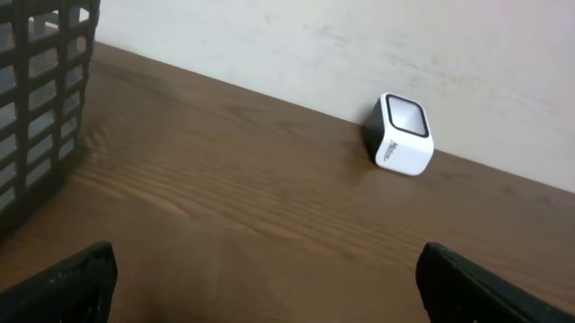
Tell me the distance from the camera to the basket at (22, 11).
6.2 inches
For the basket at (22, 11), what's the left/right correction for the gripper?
Left: 4.8 inches
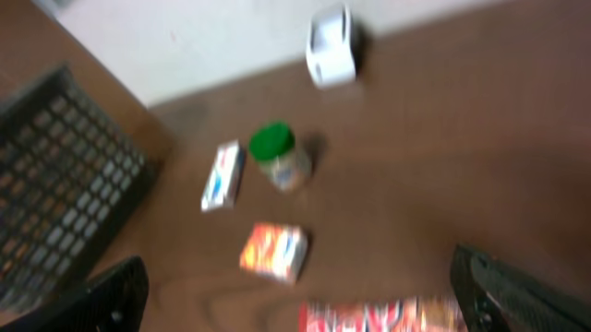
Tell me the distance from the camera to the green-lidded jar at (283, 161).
15.9 inches
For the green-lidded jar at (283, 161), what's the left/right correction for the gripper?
Left: 0.5 inches
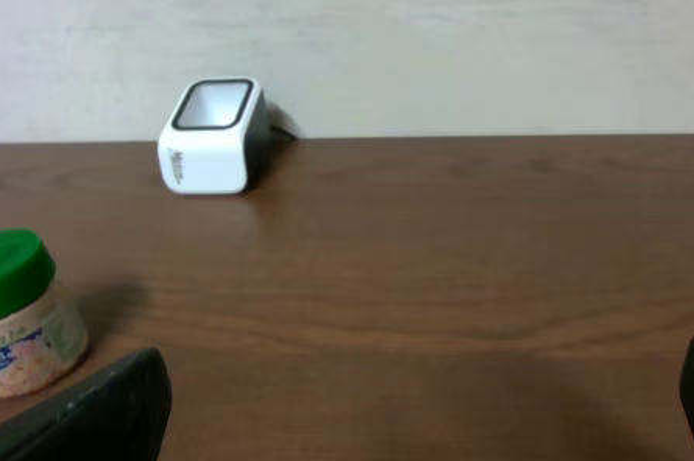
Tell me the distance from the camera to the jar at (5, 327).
10.9 inches
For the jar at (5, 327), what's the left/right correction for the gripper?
Left: 9.1 inches
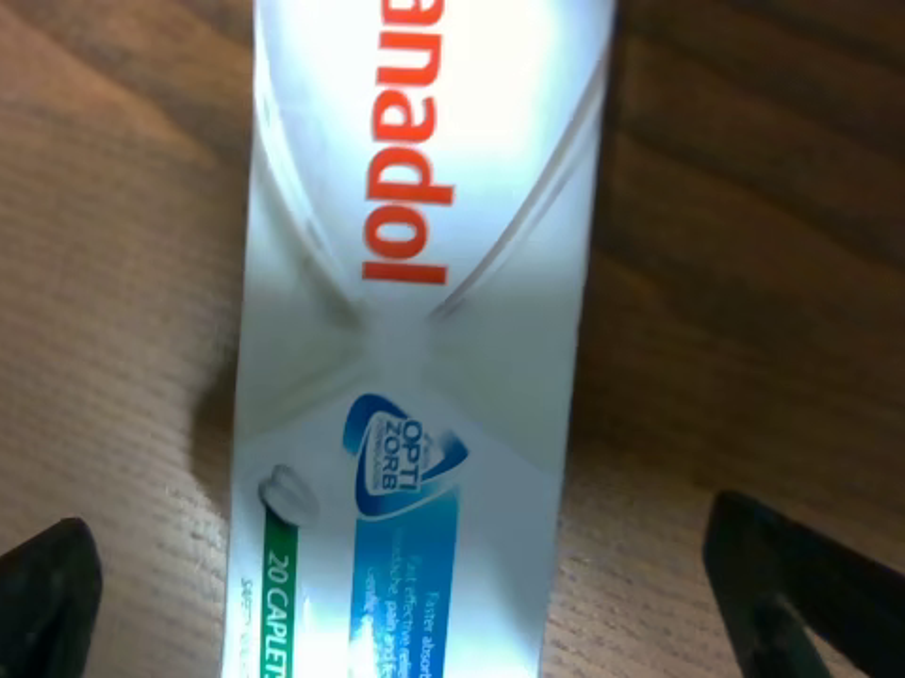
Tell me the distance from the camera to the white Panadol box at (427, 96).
3.1 inches
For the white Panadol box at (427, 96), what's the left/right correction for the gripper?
Right: 0.2 inches
